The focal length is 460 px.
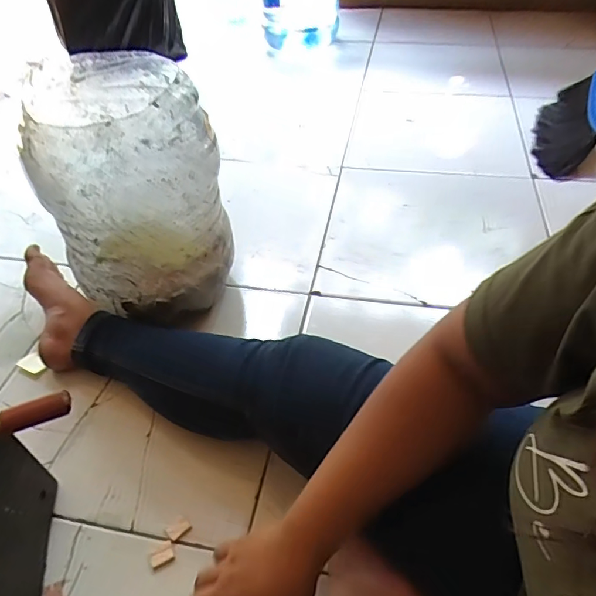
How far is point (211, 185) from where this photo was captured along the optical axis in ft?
2.013

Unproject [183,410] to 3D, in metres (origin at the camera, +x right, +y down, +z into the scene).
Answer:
(-0.137, 0.134, 0.551)

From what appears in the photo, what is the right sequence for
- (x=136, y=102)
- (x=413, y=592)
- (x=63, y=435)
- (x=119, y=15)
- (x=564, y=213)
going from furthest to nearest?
(x=119, y=15) → (x=564, y=213) → (x=136, y=102) → (x=63, y=435) → (x=413, y=592)

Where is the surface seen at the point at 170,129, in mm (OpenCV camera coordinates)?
(-145, -193, 528)

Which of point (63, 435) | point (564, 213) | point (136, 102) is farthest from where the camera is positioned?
point (564, 213)

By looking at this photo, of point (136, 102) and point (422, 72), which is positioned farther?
point (422, 72)

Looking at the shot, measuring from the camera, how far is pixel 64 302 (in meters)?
0.671

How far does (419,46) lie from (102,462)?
6.108 ft

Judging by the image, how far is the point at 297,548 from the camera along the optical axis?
38.7 centimetres

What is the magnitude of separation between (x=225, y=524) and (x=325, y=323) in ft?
1.250

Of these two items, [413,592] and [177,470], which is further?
[177,470]

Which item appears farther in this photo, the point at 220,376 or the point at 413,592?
the point at 220,376

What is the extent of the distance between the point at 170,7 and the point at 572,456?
5.073 ft

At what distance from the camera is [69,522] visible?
52.8 centimetres

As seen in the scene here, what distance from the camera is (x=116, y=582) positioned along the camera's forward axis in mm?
482

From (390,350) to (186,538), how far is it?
456 millimetres

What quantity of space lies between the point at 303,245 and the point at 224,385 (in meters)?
0.819

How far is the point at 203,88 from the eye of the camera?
223.8cm

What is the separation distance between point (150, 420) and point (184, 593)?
21.2cm

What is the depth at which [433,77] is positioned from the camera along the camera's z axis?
1430 mm

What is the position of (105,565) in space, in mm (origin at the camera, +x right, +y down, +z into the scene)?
(-206, 286, 495)

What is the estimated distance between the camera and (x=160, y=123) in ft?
1.706

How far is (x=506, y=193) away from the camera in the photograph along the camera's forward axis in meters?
1.011
